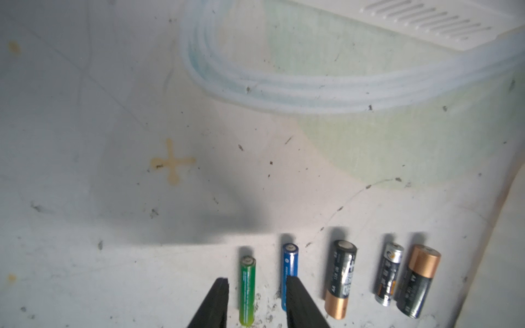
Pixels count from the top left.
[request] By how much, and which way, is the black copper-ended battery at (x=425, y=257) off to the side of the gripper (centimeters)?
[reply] 11.5 centimeters to the right.
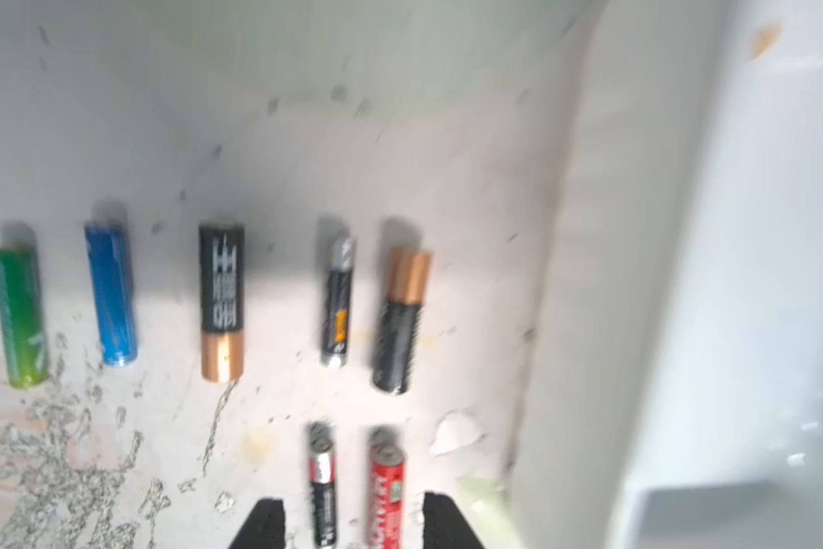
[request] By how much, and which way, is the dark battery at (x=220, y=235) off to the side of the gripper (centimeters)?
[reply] 4.0 centimeters to the left.
